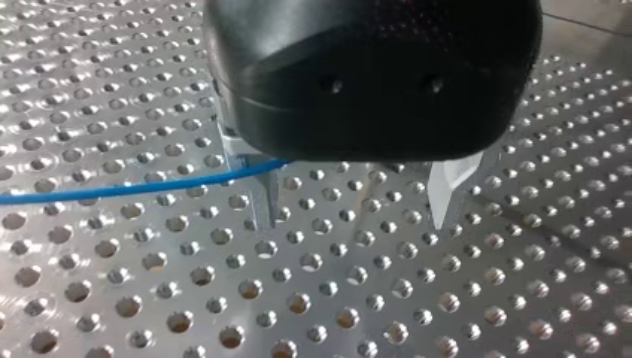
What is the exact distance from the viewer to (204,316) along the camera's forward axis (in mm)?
173

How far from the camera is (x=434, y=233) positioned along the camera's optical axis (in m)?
0.21

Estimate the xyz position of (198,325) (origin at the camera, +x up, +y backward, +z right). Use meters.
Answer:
(-0.051, -0.170, -0.045)

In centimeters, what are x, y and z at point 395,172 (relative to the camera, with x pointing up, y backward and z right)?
(0.9, -23.7, 4.0)

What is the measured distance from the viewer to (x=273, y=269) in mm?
190

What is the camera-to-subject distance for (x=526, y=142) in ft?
0.89

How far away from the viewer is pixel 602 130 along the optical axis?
288 millimetres

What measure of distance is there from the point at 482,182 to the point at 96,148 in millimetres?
195

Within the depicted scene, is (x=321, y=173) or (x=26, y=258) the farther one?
(x=321, y=173)

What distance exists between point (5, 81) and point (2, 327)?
142 mm

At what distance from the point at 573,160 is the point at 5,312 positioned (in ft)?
0.94

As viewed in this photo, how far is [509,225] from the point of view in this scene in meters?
0.23

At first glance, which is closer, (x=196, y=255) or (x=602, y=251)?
(x=196, y=255)

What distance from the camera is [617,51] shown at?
0.36 meters

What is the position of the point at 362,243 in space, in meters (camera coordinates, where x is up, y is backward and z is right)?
(-0.025, -0.206, 0.020)

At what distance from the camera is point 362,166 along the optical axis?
235mm

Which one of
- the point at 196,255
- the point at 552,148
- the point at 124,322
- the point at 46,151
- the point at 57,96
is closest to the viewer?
the point at 124,322

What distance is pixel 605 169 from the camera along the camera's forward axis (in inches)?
10.37

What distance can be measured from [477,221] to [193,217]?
0.447 feet

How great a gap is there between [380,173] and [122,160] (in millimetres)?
126

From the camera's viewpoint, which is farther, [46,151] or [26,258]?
[46,151]

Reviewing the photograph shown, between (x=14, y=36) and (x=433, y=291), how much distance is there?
0.890 feet

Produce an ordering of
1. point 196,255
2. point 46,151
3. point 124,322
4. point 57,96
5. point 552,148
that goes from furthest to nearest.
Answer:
point 552,148 > point 57,96 > point 46,151 > point 196,255 > point 124,322
